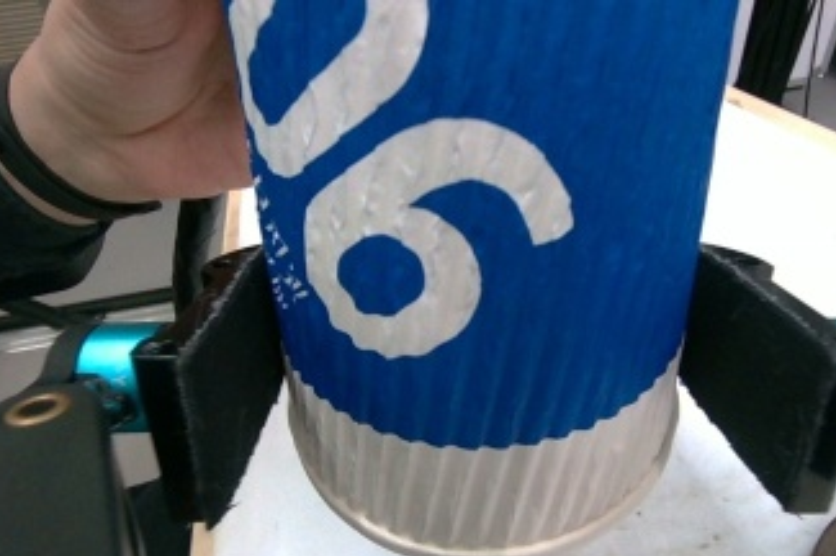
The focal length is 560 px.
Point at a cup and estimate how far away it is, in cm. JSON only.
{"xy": [482, 135], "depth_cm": 6.4}
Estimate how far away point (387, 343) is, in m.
0.077
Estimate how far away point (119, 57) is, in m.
0.149
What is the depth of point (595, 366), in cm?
7.8
